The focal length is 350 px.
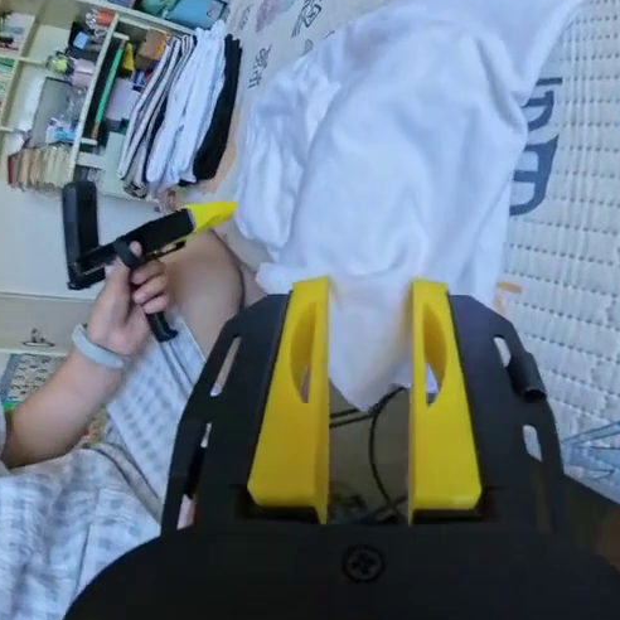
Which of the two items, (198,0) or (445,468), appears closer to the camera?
(445,468)

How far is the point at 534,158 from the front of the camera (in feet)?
0.498

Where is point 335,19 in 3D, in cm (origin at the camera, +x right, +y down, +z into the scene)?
(1.6, -32.2, 31.3)

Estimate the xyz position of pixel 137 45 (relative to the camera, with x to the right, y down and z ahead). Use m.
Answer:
(-1.329, -1.842, 1.988)

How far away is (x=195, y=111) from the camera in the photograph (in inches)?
22.06

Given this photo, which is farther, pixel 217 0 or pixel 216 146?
pixel 217 0

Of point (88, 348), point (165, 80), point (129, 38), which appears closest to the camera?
point (88, 348)

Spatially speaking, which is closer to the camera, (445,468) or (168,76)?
(445,468)

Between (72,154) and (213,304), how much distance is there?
222.1cm

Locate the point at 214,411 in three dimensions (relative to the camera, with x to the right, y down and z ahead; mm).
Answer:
(-22, 23, 80)

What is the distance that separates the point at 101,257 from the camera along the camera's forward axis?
36.0 centimetres

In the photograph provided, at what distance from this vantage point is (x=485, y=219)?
16.0cm

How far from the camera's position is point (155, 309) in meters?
0.407

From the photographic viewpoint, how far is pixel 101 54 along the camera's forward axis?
177.7 centimetres

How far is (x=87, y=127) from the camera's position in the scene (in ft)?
6.575

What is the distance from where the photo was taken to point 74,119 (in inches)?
77.25

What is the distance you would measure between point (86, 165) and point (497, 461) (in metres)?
2.696

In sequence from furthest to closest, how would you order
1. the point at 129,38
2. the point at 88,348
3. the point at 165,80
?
the point at 129,38 → the point at 165,80 → the point at 88,348

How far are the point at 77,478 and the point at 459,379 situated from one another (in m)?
0.414

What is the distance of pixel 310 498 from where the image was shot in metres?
0.062

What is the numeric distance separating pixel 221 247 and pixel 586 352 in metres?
0.567

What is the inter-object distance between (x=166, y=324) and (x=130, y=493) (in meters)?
0.200

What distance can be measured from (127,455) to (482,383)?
0.435 meters
